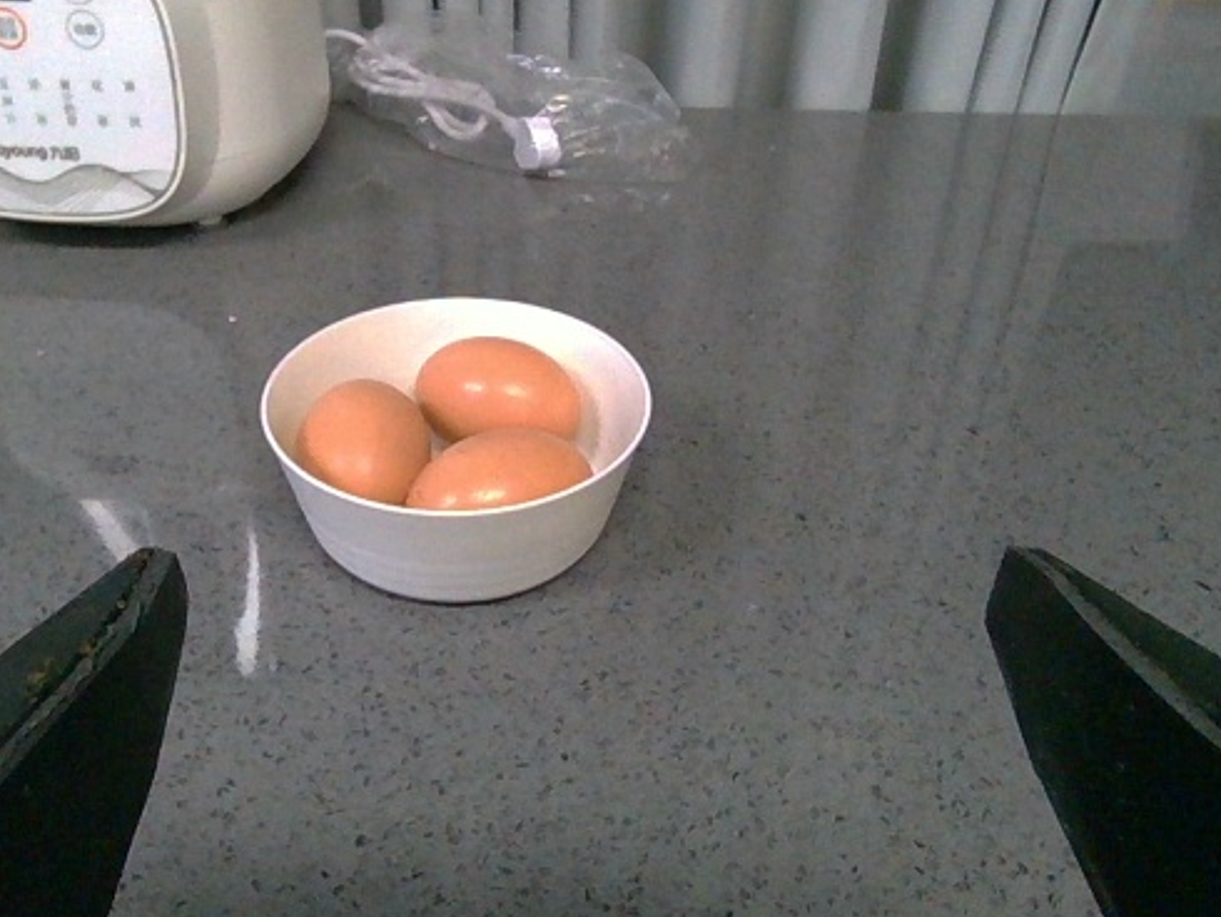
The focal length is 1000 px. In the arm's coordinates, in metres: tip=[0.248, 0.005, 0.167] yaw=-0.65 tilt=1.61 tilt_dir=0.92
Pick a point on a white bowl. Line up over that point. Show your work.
White bowl: at (404, 551)
Where the gripper would land: below the picture
Offset right in the picture ≈ -0.034 m
Offset up in the picture ≈ 0.135 m
Picture right, in the arm's axes = (cos(yaw), sin(yaw)) = (cos(-0.65), sin(-0.65)) = (0.796, -0.605)
Picture up, in the arm's axes = (-sin(yaw), cos(yaw)) = (0.605, 0.796)
Move = offset right × picture right + offset up × picture up = -0.034 × (0.796, -0.605) + 0.135 × (0.605, 0.796) = (0.055, 0.128) m
Target = tip + move = (0.248, 0.005) + (0.055, 0.128) = (0.303, 0.133) m
Length of the move = √(0.055² + 0.128²) = 0.139 m
Already lined up (within 0.02 m)? 0.139 ≥ 0.02, so no
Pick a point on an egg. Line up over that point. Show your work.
Egg: at (499, 467)
Where the gripper would land: below the picture
Offset right in the picture ≈ -0.007 m
Offset up in the picture ≈ 0.152 m
Picture right, in the arm's axes = (cos(yaw), sin(yaw)) = (cos(-0.65), sin(-0.65)) = (0.796, -0.605)
Picture up, in the arm's axes = (-sin(yaw), cos(yaw)) = (0.605, 0.796)
Move = offset right × picture right + offset up × picture up = -0.007 × (0.796, -0.605) + 0.152 × (0.605, 0.796) = (0.086, 0.125) m
Target = tip + move = (0.248, 0.005) + (0.086, 0.125) = (0.334, 0.130) m
Length of the move = √(0.086² + 0.125²) = 0.152 m
Already lined up (within 0.02 m)? 0.152 ≥ 0.02, so no
